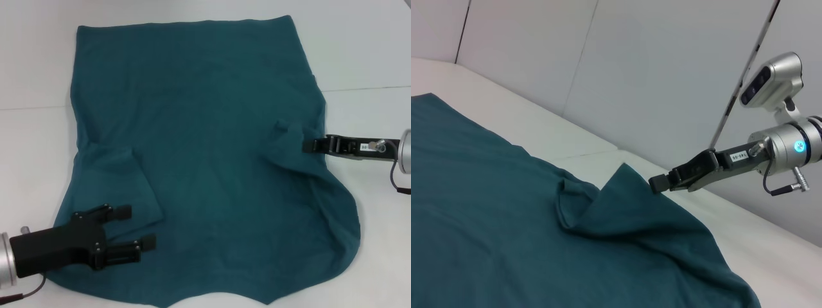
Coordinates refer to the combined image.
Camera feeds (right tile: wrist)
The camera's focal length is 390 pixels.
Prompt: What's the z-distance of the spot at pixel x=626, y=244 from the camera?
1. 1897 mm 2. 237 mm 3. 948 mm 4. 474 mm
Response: 4

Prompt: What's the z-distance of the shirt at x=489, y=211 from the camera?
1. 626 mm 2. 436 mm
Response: 2

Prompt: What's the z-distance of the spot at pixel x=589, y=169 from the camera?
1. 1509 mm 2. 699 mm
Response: 2

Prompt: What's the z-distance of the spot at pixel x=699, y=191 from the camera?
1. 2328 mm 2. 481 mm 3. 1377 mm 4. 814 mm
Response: 4

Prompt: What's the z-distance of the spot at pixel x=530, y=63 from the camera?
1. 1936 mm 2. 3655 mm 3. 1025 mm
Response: 3

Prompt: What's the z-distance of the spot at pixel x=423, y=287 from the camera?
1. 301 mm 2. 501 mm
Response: 1

